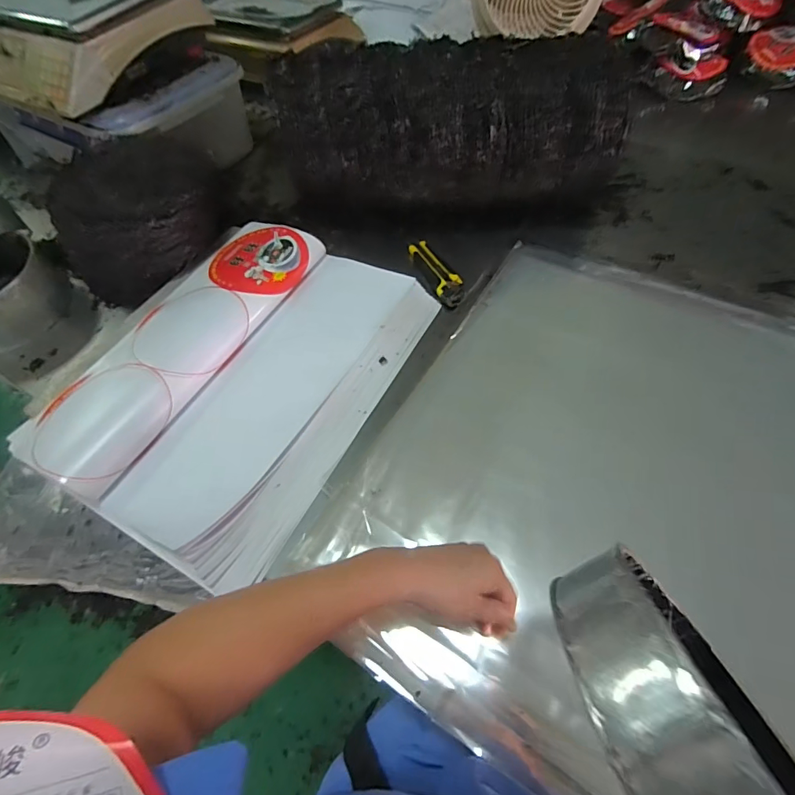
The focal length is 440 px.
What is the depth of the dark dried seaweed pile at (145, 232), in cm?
64.2
